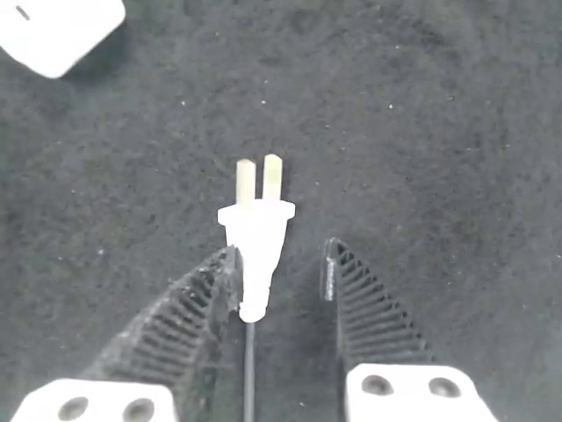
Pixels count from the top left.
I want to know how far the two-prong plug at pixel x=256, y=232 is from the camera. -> Estimated at 11.7 cm.
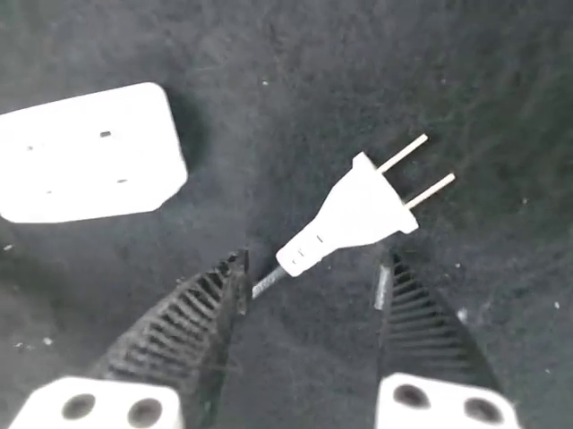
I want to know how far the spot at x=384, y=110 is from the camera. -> Estimated at 10.4 cm.
